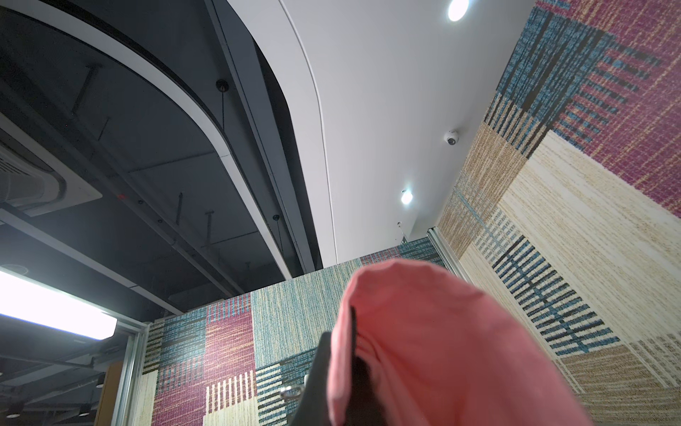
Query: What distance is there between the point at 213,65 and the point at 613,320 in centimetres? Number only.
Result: 255
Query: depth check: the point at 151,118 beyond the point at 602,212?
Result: Yes.
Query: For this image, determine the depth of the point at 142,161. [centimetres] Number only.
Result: 243
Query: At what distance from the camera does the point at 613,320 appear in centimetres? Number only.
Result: 41
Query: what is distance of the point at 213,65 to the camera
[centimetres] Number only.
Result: 201
